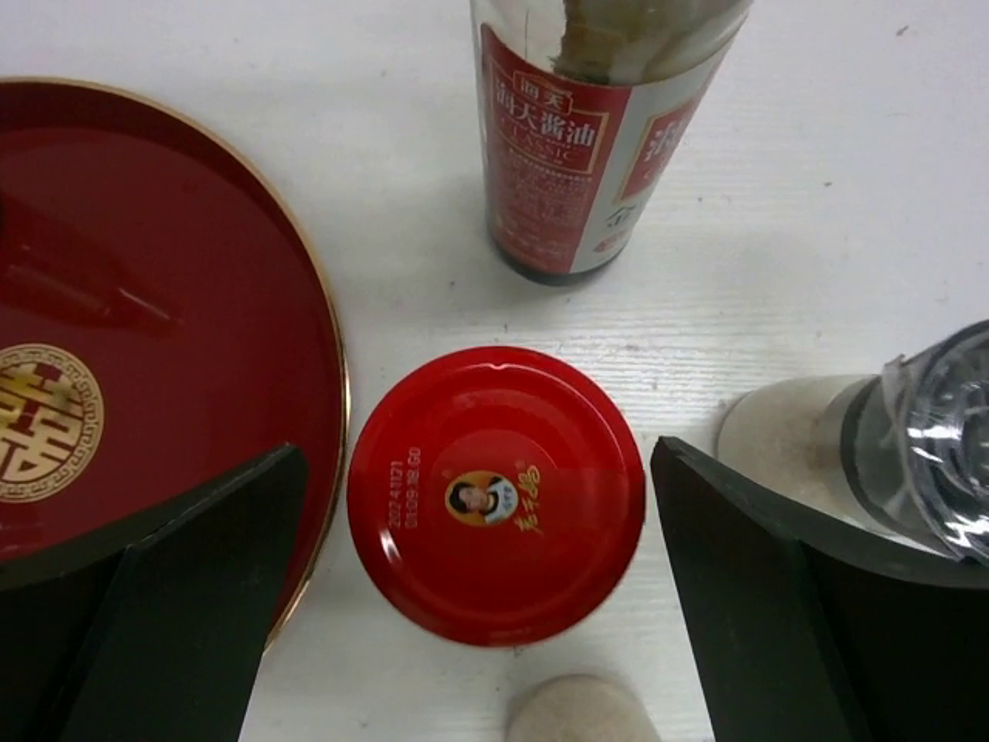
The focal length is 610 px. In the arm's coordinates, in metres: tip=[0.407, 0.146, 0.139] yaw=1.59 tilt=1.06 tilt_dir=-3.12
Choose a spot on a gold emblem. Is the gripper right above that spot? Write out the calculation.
Gold emblem: at (50, 393)
Spot straight below the gripper: (476, 455)
Error right in the picture ≈ -0.196 m
Error up in the picture ≈ 0.038 m
Picture right, in the arm's axes = (cos(yaw), sin(yaw)) = (cos(1.59), sin(1.59)) = (-0.019, 1.000)
Picture up, in the arm's axes = (-sin(yaw), cos(yaw)) = (-1.000, -0.019)
Move = error right * picture right + error up * picture up = -0.196 * (-0.019, 1.000) + 0.038 * (-1.000, -0.019) = (-0.034, -0.197) m
Target = tip + move = (0.407, 0.146) + (-0.034, -0.197) = (0.373, -0.051) m
Length of the move = sqrt((-0.034)^2 + (-0.197)^2) = 0.200 m
Lined up (within 0.02 m)? 0.200 >= 0.02, so no
